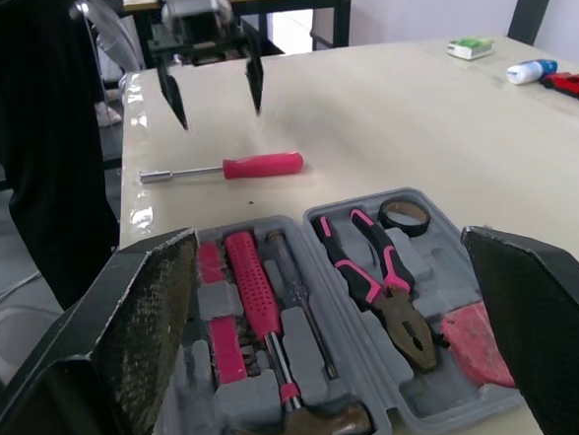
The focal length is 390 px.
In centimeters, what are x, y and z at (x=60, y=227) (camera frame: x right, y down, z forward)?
(-49.7, 2.1, 83.1)

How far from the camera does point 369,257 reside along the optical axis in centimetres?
31.2

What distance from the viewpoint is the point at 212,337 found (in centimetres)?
25.0

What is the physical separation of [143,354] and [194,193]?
0.350 metres

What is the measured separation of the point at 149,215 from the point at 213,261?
0.115m

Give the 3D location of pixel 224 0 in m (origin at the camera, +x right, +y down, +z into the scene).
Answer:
(-0.058, -0.192, 0.339)

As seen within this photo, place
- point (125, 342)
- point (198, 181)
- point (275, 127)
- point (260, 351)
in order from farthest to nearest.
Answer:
1. point (275, 127)
2. point (198, 181)
3. point (260, 351)
4. point (125, 342)

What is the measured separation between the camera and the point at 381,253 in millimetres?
303

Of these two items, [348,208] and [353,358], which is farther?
[348,208]

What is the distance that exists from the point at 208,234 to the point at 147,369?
265 mm

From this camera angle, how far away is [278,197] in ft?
1.306

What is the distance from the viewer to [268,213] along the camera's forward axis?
1.241 ft

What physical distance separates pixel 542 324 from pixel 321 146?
42.0 cm

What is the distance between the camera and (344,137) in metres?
0.493

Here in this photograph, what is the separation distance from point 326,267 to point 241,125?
0.299m

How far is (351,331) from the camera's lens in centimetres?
24.9

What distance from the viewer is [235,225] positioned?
33.4 centimetres

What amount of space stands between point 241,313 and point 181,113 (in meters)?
0.255

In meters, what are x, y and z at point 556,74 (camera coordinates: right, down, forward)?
(0.433, -0.231, 0.609)

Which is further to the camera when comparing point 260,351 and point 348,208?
point 348,208

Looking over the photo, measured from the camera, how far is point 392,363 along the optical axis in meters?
0.235

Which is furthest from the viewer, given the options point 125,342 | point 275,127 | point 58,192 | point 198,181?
point 58,192
